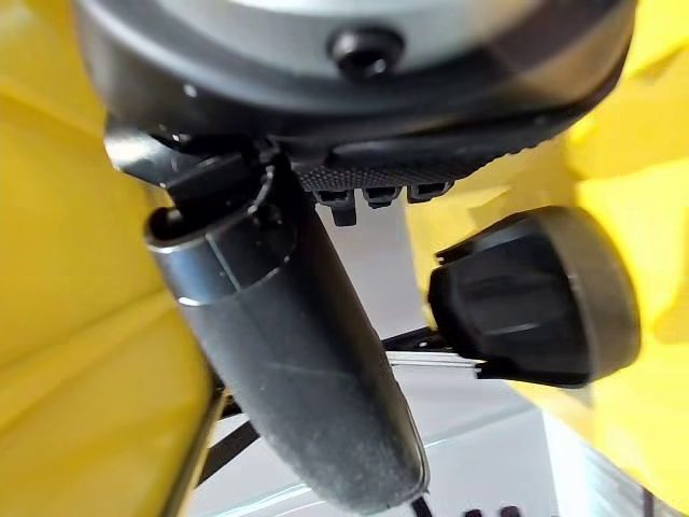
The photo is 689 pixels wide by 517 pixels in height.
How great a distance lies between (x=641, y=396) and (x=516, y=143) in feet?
0.898

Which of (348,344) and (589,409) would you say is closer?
(348,344)

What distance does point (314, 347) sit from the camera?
2.69 inches

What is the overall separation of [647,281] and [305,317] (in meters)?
0.247

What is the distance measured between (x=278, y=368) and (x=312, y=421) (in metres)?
0.017

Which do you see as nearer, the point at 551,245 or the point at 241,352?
the point at 241,352

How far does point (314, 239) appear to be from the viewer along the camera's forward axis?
0.066 m

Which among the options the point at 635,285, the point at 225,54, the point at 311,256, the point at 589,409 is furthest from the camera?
the point at 589,409

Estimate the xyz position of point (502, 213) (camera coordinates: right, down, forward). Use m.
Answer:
(0.161, -0.057, 0.336)

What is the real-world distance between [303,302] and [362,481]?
0.171ft

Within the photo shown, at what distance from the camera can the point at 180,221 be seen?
2.43 inches

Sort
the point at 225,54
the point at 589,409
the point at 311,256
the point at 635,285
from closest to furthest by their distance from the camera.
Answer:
the point at 225,54 < the point at 311,256 < the point at 635,285 < the point at 589,409

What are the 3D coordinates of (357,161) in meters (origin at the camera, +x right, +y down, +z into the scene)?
(0.002, -0.022, 0.065)

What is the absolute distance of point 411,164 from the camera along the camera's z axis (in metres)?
0.068

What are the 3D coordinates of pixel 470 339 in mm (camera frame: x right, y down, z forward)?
(159, 89, 415)

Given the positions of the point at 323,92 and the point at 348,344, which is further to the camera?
the point at 348,344

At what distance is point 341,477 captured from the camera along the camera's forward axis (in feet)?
0.269

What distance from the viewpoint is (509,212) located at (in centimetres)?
32.3

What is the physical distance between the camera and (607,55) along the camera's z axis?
1.98 inches

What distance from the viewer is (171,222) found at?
62 mm

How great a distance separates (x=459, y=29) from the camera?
0.137 ft

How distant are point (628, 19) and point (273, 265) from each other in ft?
0.222
